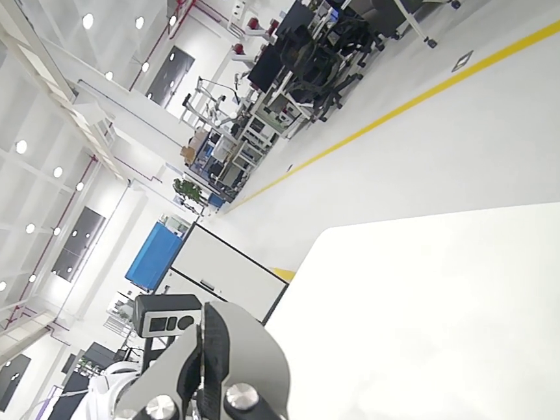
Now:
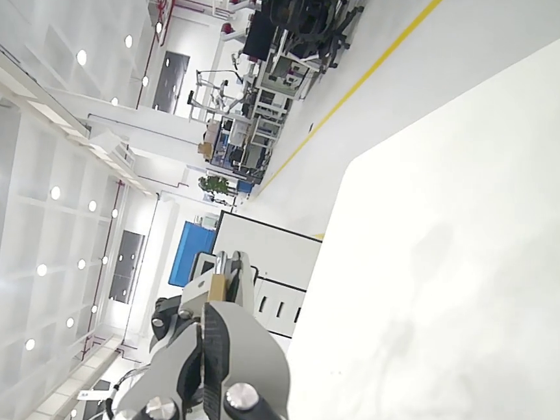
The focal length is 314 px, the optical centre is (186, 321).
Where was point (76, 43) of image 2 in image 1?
[87, 6]
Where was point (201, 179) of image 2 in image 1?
[176, 180]
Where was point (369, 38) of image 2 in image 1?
[361, 105]
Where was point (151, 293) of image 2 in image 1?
[98, 278]
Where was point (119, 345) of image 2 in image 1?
[50, 322]
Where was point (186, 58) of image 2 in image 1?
[190, 59]
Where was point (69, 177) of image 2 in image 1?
[41, 136]
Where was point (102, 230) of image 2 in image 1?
[62, 200]
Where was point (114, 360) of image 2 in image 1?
[40, 337]
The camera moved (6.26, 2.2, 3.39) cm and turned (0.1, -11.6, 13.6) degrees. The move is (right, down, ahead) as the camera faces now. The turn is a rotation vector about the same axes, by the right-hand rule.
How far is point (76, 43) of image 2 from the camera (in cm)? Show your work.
Match in image 1: (87, 6)
Lens distortion: too large to triangulate
Estimated depth ≈ 436.6 cm
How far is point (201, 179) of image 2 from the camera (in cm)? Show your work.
Match in image 1: (176, 180)
Lens distortion: small
Without the rotation = (176, 180) rotated by (-0.1, 11.6, -13.6) degrees = (206, 179)
Parallax in x = 206 − 201 = 5 px, too small to triangulate
Estimated depth ≈ 614.7 cm
